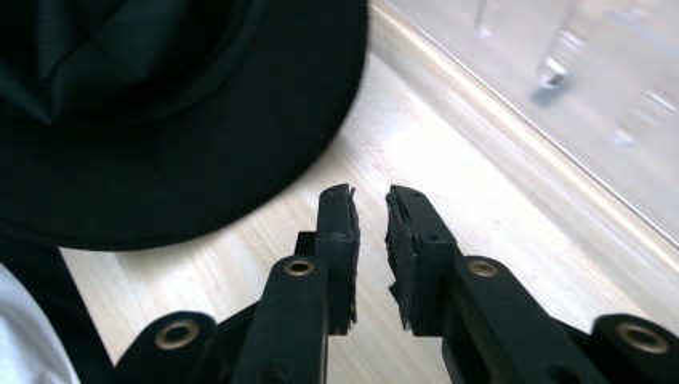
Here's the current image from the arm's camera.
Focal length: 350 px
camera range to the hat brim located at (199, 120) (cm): 18.7
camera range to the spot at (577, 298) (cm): 15.0
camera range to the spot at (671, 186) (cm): 16.2
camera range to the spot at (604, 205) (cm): 16.5
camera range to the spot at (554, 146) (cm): 17.8
